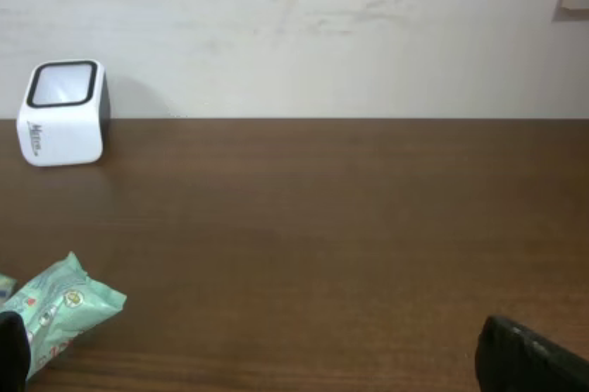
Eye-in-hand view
Let's figure out how wide the scanner at (64, 114) is. No need to be exact.
=> 9 cm
Who's farther from the camera here, the teal pouch at (64, 306) or the scanner at (64, 114)?
=> the scanner
